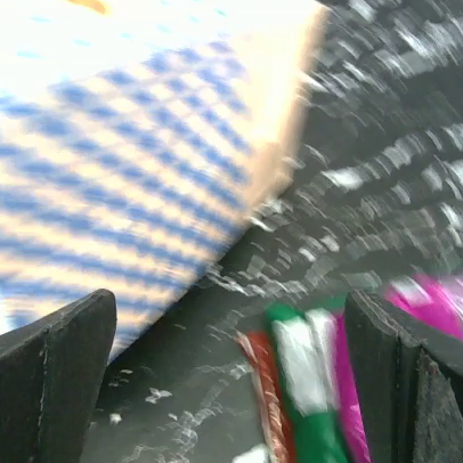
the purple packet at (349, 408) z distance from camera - 25.9 centimetres.
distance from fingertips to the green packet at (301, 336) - 15.9 centimetres.
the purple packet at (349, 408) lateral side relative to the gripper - Right.
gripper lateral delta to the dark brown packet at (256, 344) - Right: 1.0 centimetres.
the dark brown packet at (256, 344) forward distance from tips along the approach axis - 7.7 centimetres.
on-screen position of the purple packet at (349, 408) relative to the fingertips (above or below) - Below.
